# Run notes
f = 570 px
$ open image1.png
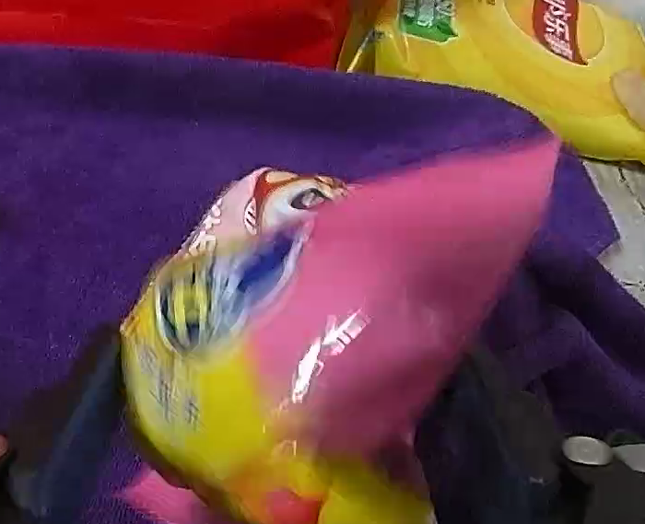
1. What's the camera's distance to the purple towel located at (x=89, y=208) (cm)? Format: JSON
{"estimate_cm": 21.2}
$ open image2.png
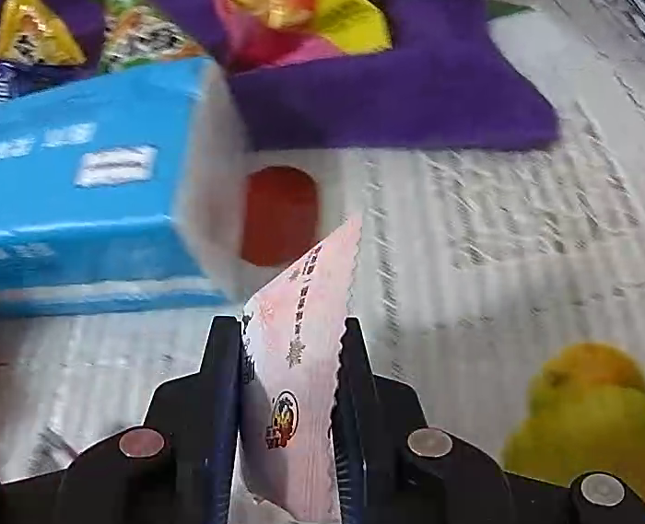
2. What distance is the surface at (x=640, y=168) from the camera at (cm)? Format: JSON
{"estimate_cm": 19.9}
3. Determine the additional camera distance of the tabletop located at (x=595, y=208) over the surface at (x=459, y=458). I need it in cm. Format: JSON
{"estimate_cm": 11.6}
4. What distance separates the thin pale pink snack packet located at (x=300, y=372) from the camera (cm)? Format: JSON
{"estimate_cm": 9.9}
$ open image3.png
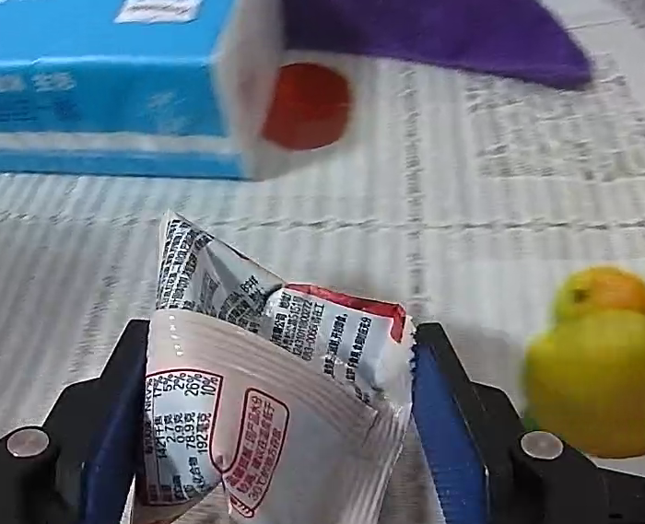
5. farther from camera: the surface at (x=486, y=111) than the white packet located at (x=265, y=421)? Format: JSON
{"estimate": true}
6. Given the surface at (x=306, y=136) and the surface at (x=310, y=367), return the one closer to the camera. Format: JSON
{"estimate": "surface at (x=310, y=367)"}
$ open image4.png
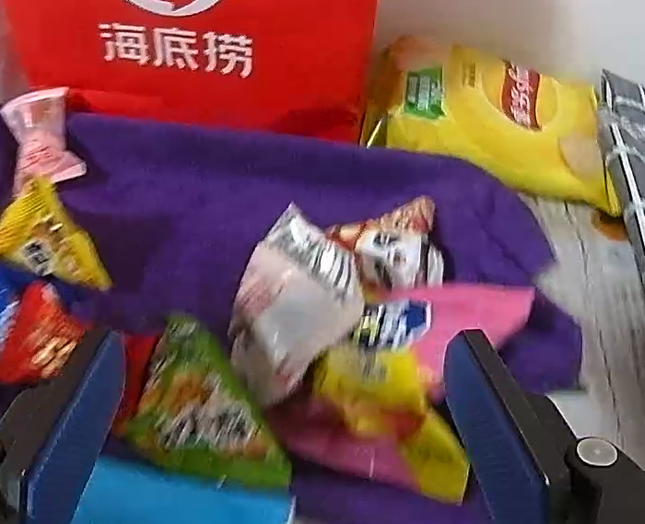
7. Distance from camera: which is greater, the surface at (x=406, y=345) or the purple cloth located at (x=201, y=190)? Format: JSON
{"estimate": "purple cloth located at (x=201, y=190)"}
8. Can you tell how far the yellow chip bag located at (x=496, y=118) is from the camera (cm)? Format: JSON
{"estimate_cm": 35.3}
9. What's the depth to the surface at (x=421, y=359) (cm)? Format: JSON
{"estimate_cm": 21.1}
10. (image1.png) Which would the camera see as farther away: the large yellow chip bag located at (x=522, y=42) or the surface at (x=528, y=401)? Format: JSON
{"estimate": "large yellow chip bag located at (x=522, y=42)"}
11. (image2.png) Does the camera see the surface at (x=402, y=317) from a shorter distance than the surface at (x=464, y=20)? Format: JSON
{"estimate": true}
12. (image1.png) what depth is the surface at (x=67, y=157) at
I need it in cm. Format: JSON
{"estimate_cm": 22.7}
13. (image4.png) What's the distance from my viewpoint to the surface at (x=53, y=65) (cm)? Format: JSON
{"estimate_cm": 31.9}
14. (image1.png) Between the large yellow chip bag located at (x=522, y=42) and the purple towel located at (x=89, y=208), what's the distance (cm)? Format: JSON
{"estimate_cm": 20.8}
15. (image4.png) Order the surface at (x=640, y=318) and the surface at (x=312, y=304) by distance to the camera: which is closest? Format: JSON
{"estimate": "surface at (x=312, y=304)"}
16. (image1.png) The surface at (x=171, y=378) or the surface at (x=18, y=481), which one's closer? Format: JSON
{"estimate": "surface at (x=18, y=481)"}
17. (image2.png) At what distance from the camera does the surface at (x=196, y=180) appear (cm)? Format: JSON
{"estimate_cm": 18.0}
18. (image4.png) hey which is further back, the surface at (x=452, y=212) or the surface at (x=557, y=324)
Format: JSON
{"estimate": "surface at (x=452, y=212)"}
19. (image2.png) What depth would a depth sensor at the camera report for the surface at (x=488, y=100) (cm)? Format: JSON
{"estimate_cm": 21.9}
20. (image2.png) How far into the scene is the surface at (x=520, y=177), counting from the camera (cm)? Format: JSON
{"estimate_cm": 21.1}
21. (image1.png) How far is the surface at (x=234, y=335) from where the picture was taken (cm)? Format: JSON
{"estimate_cm": 8.8}
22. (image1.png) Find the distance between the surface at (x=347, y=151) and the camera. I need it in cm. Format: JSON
{"estimate_cm": 23.1}
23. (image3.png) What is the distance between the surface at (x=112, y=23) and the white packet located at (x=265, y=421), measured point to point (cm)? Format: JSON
{"estimate_cm": 13.2}
